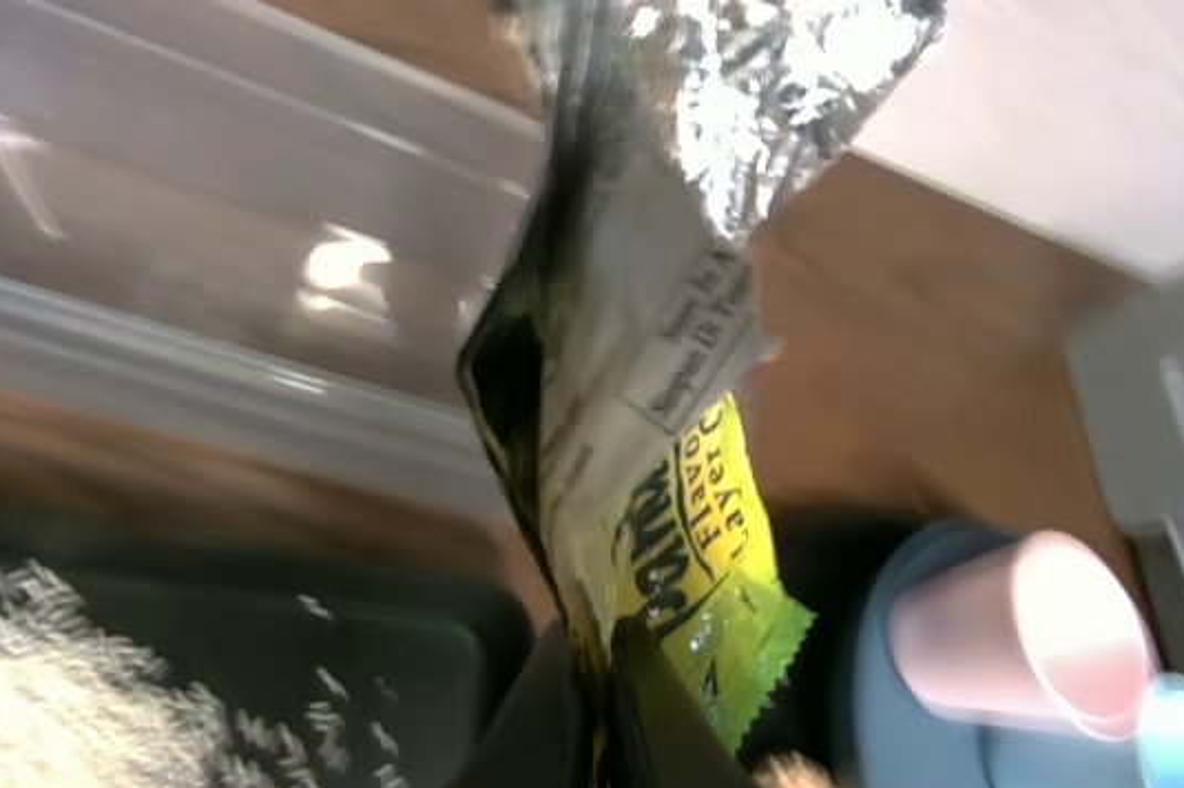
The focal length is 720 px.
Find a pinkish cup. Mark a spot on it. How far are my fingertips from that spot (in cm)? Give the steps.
Where the fingertips would meet: pixel (591, 654), depth ≈ 9.5 cm
Pinkish cup: pixel (1019, 638), depth ≈ 28.3 cm
Ahead = object depth - fingertip depth = 28.3 - 9.5 = 18.8 cm
Right of the fingertips ≈ 16.8 cm
Down from the fingertips ≈ 6.1 cm
Distance = √(ahead² + right² + down²) = √(18.8² + 16.8² + 6.1²) = 25.9 cm
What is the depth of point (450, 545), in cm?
29.7
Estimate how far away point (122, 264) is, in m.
0.29
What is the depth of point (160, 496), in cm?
26.0
